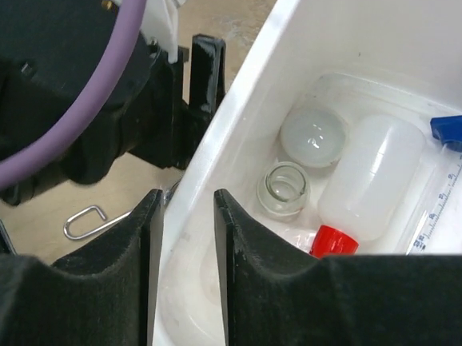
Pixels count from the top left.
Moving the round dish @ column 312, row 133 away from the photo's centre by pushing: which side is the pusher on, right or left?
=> left
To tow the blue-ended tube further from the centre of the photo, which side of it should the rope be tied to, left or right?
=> right
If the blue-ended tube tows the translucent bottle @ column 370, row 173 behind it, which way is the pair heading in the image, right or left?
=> right
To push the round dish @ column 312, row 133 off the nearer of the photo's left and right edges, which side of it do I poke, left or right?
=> left
